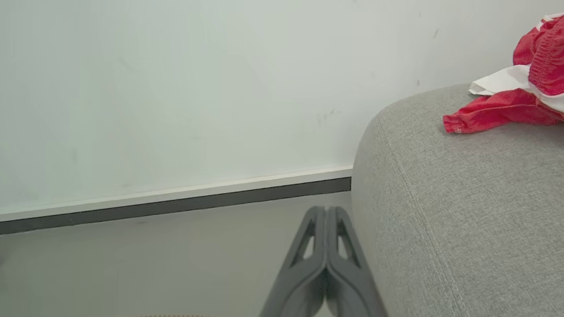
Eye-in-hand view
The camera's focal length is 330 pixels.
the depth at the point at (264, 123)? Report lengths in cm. 73.4 cm
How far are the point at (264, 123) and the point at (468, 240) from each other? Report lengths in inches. 22.1 in
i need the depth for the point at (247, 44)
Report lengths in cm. 65.0 cm
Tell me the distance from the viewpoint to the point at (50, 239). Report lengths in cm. 89.3 cm
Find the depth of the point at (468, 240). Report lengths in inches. 8.6 in
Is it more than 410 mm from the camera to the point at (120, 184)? yes
